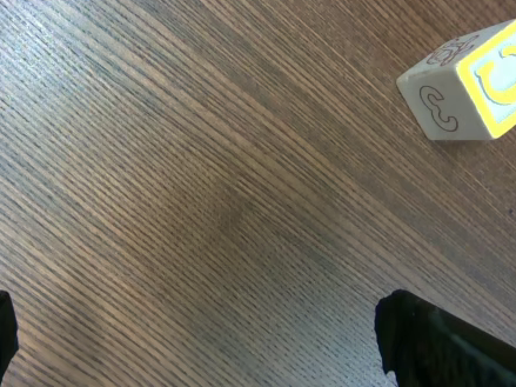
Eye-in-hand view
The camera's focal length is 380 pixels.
the move, not forward, that aims the claw at the numbered cube near (480, 82), in inches? Round it.
Answer:
right 4 in / up 2 in
If we only count the gripper's forward direction, how far is the numbered cube near (480, 82) from the fingertips, in inches? Round it.
Answer:
2 in
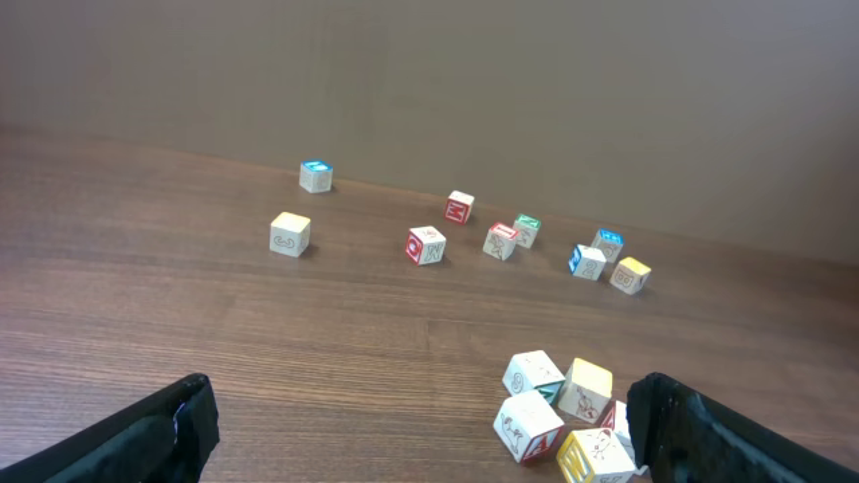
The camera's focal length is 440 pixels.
If we only count the gripper's forward direction, how far is the yellow-topped cube near (585, 391) from the fingertips, in inches? Round it.
Answer:
7 in
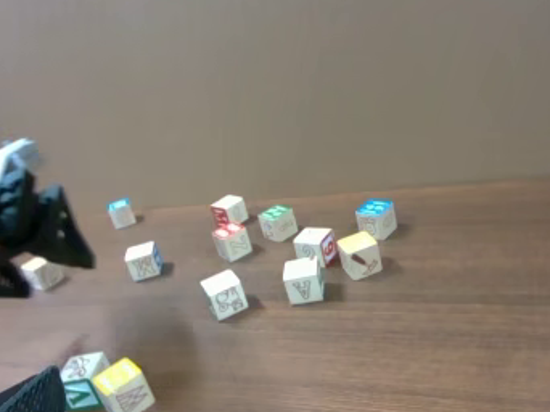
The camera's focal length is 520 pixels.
If we only count the gripper's forward direction, how far is the baseball cube near (359, 245) from the fingertips, in inches? Round it.
Answer:
14 in
